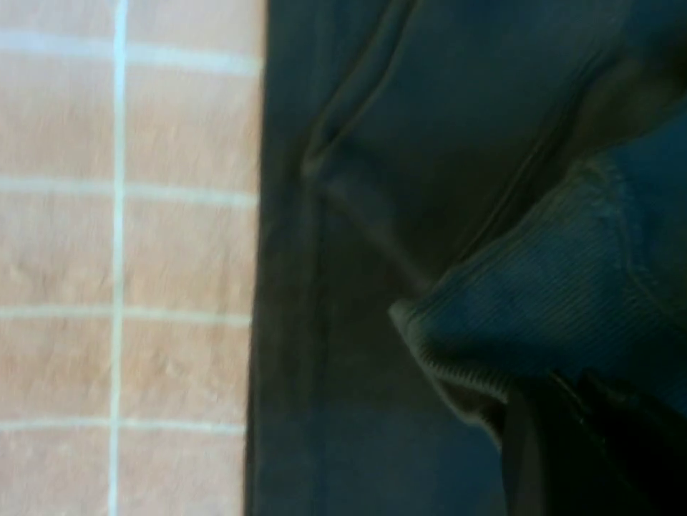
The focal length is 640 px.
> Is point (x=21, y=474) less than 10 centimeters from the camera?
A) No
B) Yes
A
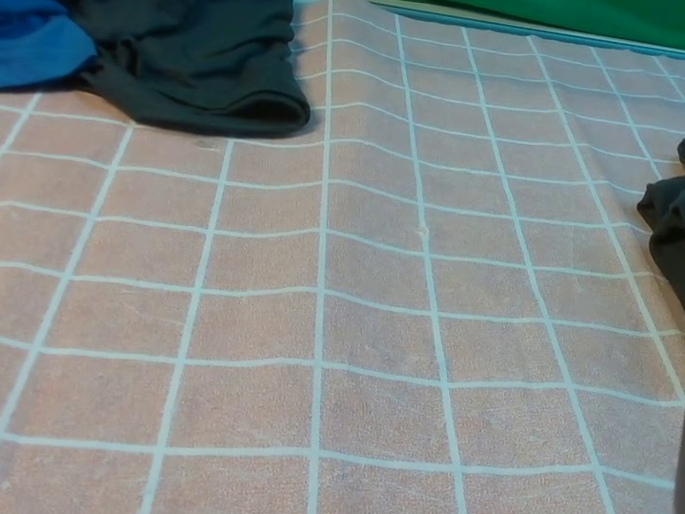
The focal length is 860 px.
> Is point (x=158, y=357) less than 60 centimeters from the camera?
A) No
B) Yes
B
